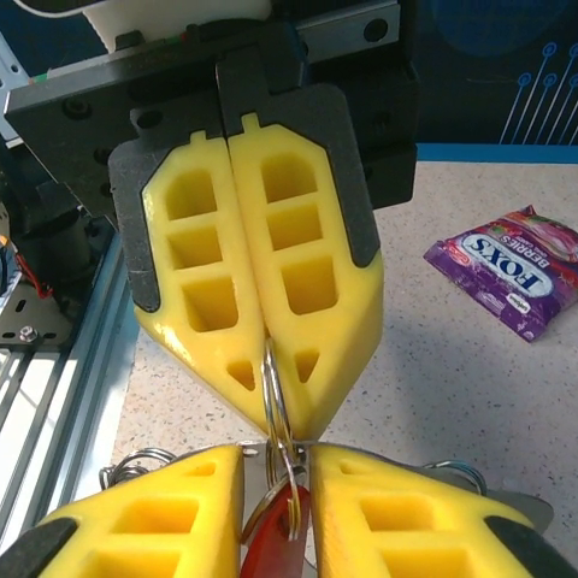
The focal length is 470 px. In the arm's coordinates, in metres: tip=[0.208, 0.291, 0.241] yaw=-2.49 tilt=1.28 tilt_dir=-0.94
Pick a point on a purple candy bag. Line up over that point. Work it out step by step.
Purple candy bag: at (524, 265)
Going straight down, the gripper lands at: (277, 468)
Offset right in the image ≈ 0.255 m
Offset up in the image ≈ 0.308 m
Image right, in the arm's axes = (cos(yaw), sin(yaw)) = (cos(-2.49), sin(-2.49)) = (-0.795, -0.606)
Image up, in the arm's axes = (-sin(yaw), cos(yaw)) = (0.606, -0.795)
Move = offset right × image right + offset up × image up = 0.255 × (-0.795, -0.606) + 0.308 × (0.606, -0.795) = (-0.016, -0.399) m
Goal = tip + move = (0.208, 0.291) + (-0.016, -0.399) = (0.192, -0.108) m
Distance to move = √((-0.016)² + (-0.399)²) = 0.399 m
Lined up already (within 0.02 m)? 0.399 ≥ 0.02, so no
